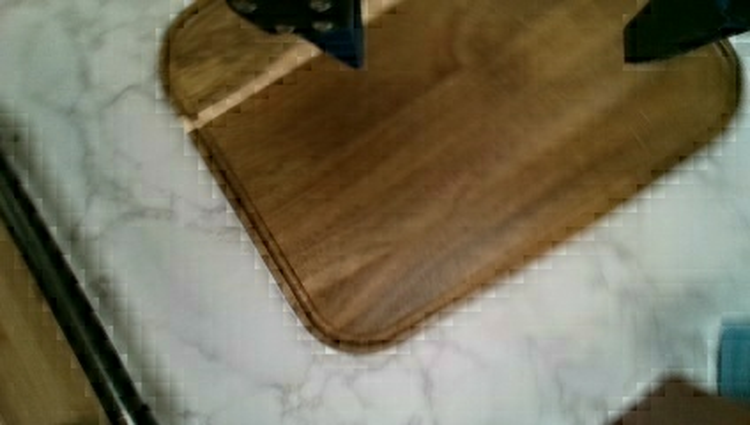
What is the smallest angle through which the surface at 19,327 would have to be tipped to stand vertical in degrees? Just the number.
1
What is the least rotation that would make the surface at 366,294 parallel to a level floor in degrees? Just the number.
2
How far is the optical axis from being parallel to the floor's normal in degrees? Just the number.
5
